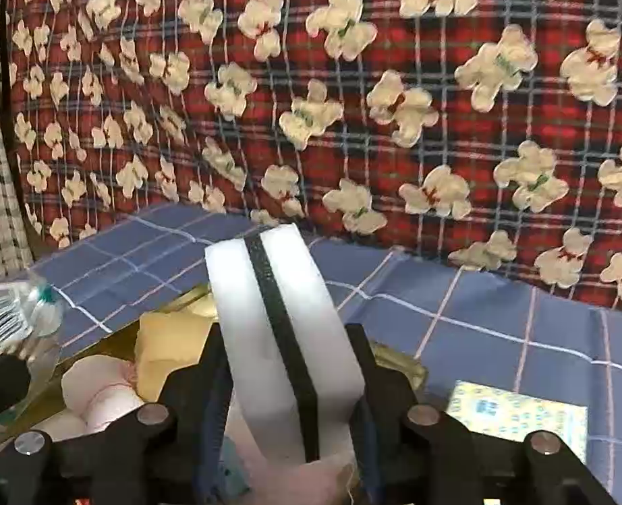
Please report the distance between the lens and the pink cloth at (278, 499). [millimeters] About 170 millimeters.
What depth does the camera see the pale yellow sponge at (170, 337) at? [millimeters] 239 millimeters.
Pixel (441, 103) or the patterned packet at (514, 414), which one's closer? It's the patterned packet at (514, 414).
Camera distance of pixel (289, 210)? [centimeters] I'd estimate 53.0 centimeters.
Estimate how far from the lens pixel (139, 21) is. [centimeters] It's roughly 47.8 centimeters from the lens.
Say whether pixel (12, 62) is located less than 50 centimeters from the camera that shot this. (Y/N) N
